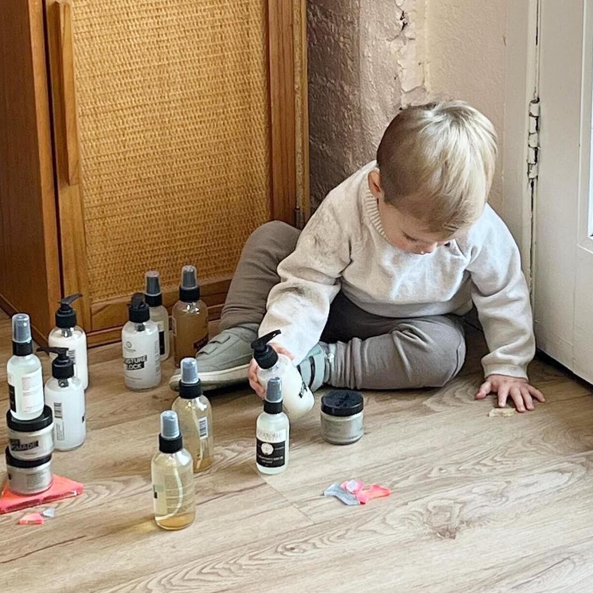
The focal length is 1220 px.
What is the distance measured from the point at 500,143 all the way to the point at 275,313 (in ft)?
1.69

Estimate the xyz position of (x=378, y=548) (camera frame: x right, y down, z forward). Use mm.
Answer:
(111, 342, 1645)

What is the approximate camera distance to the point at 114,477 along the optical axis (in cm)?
182

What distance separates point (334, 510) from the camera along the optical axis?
1734 mm

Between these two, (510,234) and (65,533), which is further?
(510,234)

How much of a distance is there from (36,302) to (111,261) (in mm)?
160

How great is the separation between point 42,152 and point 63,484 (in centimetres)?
61

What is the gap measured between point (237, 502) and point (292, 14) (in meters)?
0.95

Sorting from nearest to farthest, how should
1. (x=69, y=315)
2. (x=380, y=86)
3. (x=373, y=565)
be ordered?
(x=373, y=565) < (x=69, y=315) < (x=380, y=86)

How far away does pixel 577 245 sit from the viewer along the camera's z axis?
202 cm

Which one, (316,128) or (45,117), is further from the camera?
(316,128)

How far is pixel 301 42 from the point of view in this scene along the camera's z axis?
227 centimetres

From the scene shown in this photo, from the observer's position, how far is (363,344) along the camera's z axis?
2071mm

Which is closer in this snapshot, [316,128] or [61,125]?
[61,125]

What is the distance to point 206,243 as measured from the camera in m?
2.32

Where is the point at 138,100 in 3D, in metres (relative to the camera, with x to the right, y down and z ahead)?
(-0.28, -0.35, 2.15)

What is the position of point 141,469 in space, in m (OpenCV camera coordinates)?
(-0.23, 0.26, 1.84)

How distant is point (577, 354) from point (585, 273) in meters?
0.16

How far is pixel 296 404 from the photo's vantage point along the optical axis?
192 cm

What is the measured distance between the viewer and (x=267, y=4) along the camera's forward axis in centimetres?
220

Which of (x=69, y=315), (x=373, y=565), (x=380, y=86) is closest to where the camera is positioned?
(x=373, y=565)

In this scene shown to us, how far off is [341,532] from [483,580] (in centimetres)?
21

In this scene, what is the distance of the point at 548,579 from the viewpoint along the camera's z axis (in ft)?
5.17
